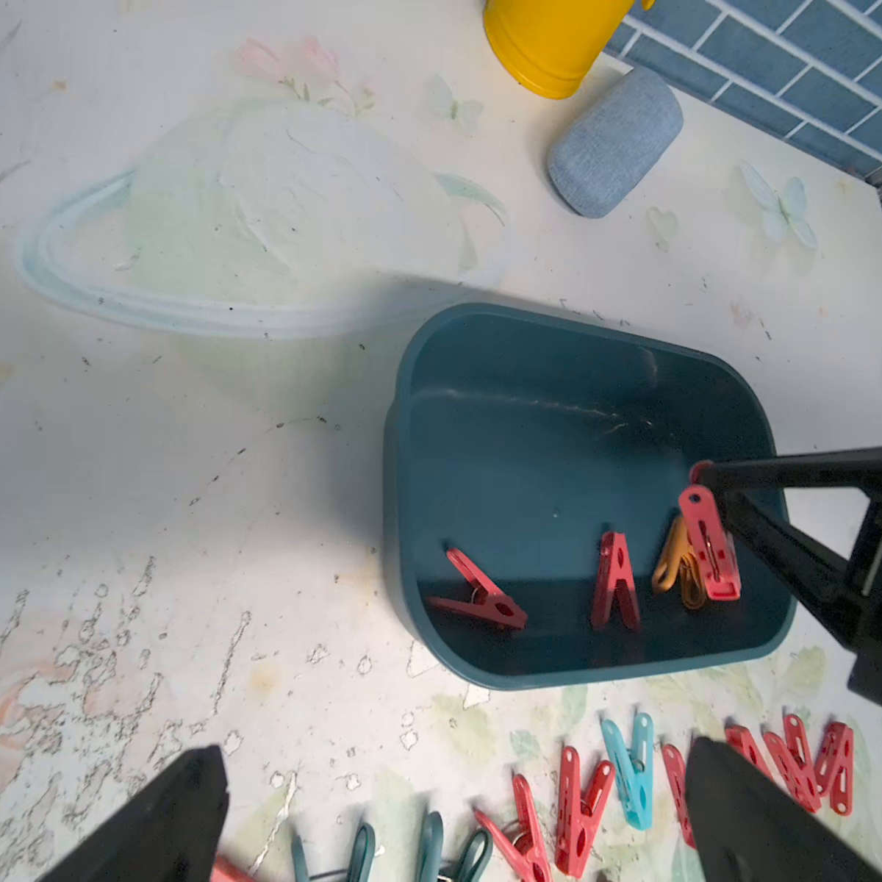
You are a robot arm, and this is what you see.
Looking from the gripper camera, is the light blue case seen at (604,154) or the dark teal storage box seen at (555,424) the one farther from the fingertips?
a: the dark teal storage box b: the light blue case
b
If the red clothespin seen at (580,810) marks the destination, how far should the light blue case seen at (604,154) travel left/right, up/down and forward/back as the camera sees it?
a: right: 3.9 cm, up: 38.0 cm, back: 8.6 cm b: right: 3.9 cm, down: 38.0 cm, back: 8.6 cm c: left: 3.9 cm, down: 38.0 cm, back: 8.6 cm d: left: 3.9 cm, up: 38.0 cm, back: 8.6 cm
c
